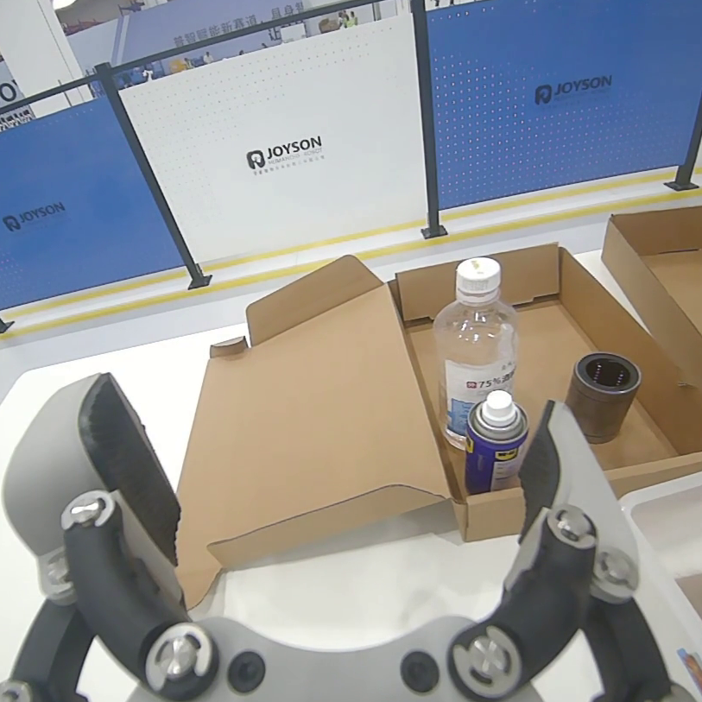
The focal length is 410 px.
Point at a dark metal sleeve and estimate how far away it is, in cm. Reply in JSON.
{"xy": [603, 392], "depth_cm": 33.2}
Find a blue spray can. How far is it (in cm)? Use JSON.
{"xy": [493, 445], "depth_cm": 29.7}
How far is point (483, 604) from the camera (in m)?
0.304
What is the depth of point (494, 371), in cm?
32.1
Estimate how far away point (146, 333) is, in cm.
219.3
